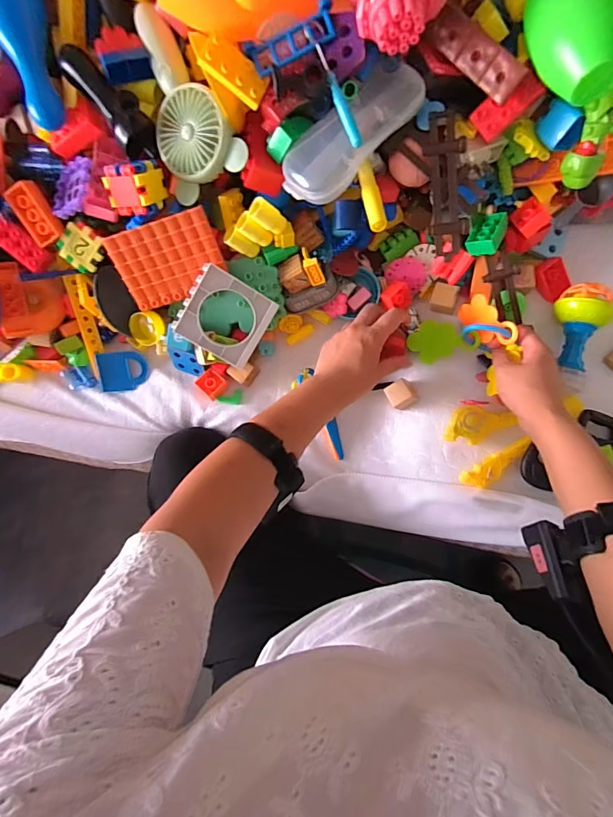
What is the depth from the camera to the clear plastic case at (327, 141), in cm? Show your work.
Edges: (412, 67), (292, 197)
Actual span parallel to the image plane ~ 17.9 cm
Span in the image = sqrt((412 - 292)**2 + (197 - 67)**2) = 177 px
Focal length ~ 420 px
Distance from the camera = focal length * actual span / span in the image = 420 * 17.9 / 177 = 42.5 cm
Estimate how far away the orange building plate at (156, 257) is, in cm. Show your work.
Edges: (120, 276), (218, 243)
Actual span parallel to the image plane ~ 12.4 cm
Span in the image = sqrt((218 - 120)**2 + (276 - 243)**2) = 103 px
Distance from the camera = focal length * actual span / span in the image = 420 * 12.4 / 103 = 50.6 cm
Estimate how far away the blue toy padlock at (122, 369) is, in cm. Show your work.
Edges: (98, 371), (150, 371)
Actual span parallel to the image plane ~ 7.3 cm
Span in the image = 150 - 98 = 52 px
Distance from the camera = focal length * actual span / span in the image = 420 * 7.3 / 52 = 59.0 cm
